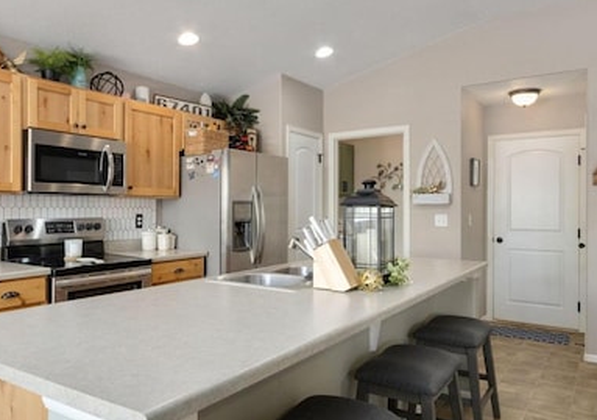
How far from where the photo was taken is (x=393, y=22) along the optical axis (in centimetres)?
442

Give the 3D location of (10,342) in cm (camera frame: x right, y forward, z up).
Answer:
(-73, 124, -34)

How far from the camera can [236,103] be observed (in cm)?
492

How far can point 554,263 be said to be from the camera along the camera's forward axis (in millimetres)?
5360

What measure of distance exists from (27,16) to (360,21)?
8.18 feet

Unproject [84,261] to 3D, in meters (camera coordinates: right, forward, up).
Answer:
(-1.43, 3.32, -0.35)

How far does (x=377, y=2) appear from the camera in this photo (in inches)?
158

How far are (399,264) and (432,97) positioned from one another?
3.14m

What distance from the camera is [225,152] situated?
4039 millimetres

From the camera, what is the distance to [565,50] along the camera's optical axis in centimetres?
439

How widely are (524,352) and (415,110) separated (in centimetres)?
245

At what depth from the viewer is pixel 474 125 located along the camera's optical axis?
17.5ft

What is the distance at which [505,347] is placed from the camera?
459cm

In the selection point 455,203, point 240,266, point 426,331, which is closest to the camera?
point 426,331

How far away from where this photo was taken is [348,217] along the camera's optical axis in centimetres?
241

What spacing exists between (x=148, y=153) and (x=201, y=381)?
10.7 feet

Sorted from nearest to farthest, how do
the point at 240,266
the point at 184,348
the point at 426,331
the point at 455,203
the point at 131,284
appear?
the point at 184,348
the point at 426,331
the point at 131,284
the point at 240,266
the point at 455,203

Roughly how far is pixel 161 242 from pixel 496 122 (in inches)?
151

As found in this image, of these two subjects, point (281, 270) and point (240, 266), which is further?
point (240, 266)

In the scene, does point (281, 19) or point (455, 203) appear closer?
point (281, 19)

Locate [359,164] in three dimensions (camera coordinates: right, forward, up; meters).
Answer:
(0.87, 7.48, 0.65)

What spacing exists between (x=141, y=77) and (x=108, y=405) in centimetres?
380
